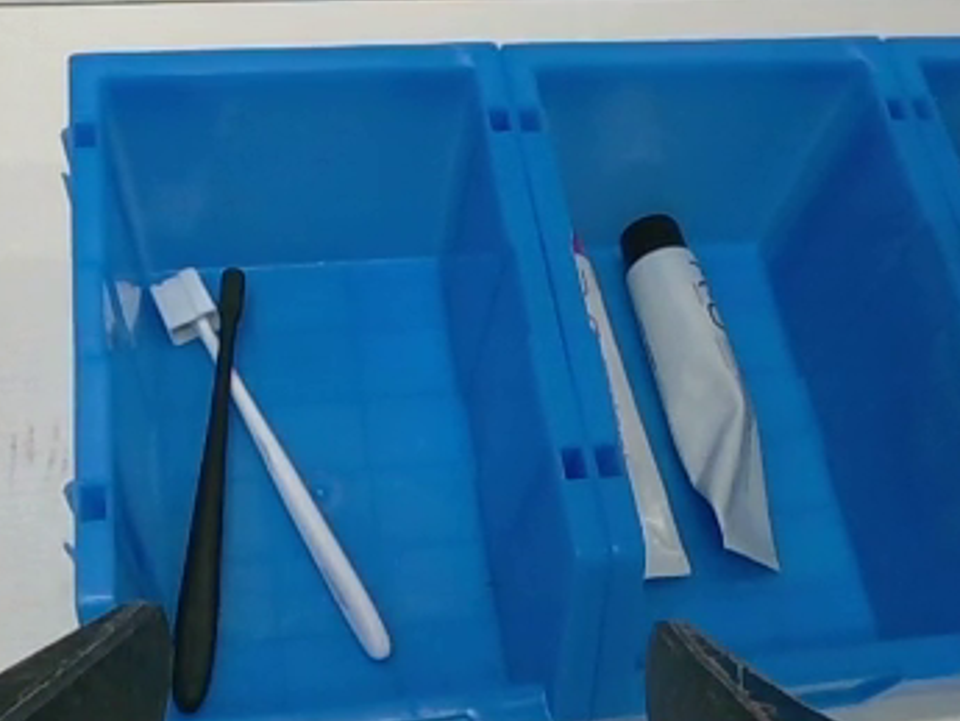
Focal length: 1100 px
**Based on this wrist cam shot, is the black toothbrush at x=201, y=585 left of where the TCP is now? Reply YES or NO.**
YES

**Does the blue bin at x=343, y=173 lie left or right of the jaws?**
left

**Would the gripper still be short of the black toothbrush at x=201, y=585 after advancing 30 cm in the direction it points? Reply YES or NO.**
NO

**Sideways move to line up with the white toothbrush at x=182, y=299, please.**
10.3 cm left

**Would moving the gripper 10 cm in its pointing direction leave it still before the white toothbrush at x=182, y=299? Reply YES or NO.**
YES

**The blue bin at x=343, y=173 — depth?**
42.4 cm

